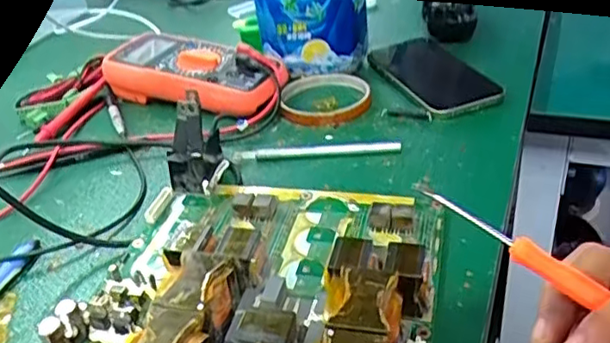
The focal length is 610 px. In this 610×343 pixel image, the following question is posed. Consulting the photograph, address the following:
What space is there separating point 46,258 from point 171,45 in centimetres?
27.9

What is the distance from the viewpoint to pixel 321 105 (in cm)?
55.2

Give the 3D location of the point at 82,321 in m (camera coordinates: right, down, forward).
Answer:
(-0.118, 0.080, 0.324)

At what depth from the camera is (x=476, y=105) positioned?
0.510 m

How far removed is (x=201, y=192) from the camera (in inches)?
17.26

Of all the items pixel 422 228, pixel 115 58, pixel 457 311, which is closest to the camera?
pixel 457 311

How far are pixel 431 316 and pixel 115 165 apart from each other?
0.297 meters

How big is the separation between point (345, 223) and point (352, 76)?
0.725 ft

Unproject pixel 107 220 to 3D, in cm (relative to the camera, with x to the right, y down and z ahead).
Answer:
(-14.2, 3.5, 43.9)

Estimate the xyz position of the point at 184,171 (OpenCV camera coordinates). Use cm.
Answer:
(-8.5, 0.0, 43.3)

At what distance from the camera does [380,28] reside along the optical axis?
784 mm

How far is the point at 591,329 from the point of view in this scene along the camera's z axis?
237mm

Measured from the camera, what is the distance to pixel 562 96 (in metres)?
0.466

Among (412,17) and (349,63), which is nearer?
(349,63)

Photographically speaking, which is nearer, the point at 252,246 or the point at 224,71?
the point at 252,246

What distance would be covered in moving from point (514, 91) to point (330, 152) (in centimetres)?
15.4

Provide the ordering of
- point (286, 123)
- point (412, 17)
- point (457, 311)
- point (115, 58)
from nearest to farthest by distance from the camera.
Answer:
point (457, 311) < point (286, 123) < point (115, 58) < point (412, 17)

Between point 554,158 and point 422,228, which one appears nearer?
point 422,228

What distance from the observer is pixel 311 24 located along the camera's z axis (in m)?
0.564

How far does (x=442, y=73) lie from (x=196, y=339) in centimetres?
44.6

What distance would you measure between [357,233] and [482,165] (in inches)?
4.37

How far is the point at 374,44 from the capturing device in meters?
0.805

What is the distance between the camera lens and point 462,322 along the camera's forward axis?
0.324 meters
